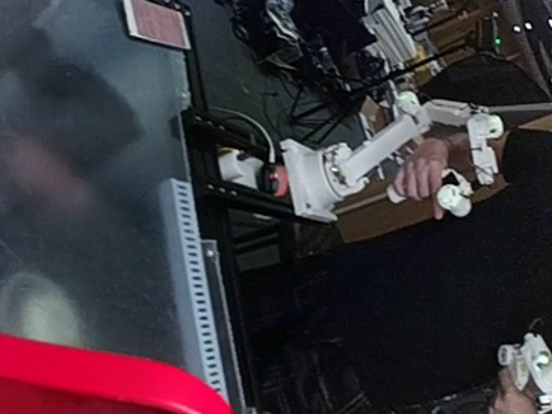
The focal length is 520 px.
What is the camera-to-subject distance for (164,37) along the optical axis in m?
0.782

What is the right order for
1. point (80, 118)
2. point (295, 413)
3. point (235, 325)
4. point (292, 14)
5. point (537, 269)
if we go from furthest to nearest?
point (292, 14) → point (295, 413) → point (537, 269) → point (235, 325) → point (80, 118)

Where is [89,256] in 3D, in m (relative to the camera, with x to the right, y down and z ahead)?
(-0.200, 0.056, 0.537)

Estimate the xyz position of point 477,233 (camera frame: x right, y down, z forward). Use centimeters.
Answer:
(35.3, 5.1, 86.9)

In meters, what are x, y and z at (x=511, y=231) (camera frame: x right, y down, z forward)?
(0.405, 0.048, 0.832)

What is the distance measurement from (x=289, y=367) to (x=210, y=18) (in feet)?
6.823

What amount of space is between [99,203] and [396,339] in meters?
0.577

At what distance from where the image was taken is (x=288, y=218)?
951 mm

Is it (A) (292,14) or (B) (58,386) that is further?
(A) (292,14)

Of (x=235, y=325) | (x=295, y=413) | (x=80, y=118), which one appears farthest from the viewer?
(x=295, y=413)

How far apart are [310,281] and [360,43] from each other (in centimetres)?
275.4

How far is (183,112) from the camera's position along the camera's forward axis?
77.6 cm

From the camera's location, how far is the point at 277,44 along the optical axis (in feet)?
9.356

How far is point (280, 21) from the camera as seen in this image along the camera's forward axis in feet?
9.597

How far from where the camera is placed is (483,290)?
0.833 metres

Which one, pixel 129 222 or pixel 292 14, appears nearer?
pixel 129 222

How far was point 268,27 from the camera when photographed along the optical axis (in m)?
2.797

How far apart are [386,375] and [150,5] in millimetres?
756

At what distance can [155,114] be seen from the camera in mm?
716

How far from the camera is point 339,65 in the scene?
3.538 metres

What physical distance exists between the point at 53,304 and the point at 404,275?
2.065 feet

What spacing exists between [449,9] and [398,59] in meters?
0.940

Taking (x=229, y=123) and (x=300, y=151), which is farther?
(x=300, y=151)
